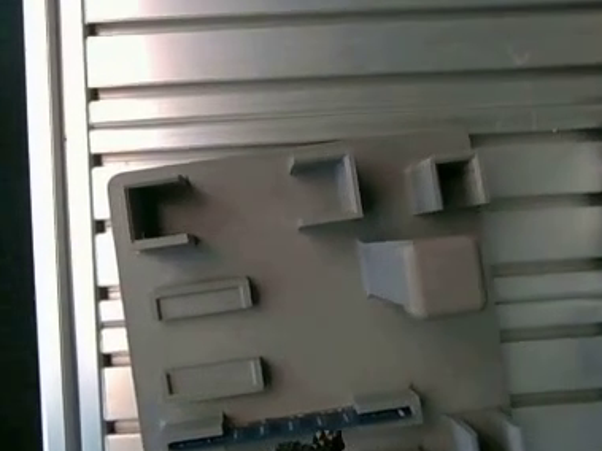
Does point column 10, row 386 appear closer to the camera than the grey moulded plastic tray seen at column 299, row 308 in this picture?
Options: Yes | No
No
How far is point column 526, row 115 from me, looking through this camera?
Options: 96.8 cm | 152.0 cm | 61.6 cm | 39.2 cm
39.2 cm
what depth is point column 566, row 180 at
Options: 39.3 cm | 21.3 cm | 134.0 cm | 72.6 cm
39.3 cm
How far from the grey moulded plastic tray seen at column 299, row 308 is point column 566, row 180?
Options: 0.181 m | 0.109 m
0.181 m
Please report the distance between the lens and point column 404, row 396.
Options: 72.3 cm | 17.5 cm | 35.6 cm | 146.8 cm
35.6 cm
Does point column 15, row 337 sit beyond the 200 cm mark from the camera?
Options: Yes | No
No
